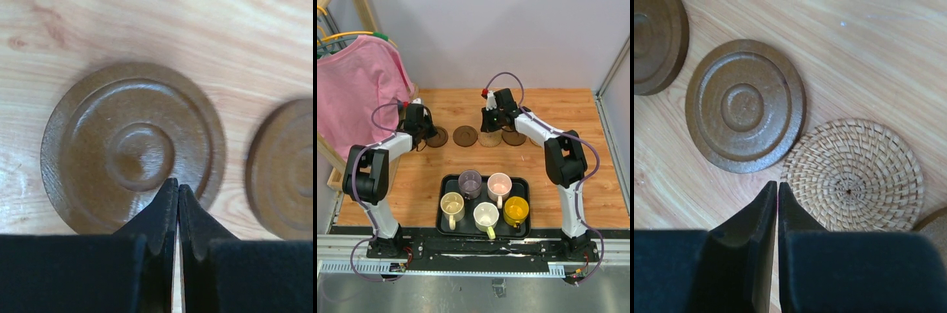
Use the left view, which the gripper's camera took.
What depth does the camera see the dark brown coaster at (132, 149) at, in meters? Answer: 0.176
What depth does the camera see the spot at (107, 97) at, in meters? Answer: 0.166
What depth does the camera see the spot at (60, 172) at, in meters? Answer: 0.162
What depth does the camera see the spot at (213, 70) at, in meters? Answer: 0.192
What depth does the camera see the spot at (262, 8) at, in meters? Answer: 0.198
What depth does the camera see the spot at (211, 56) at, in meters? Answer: 0.190
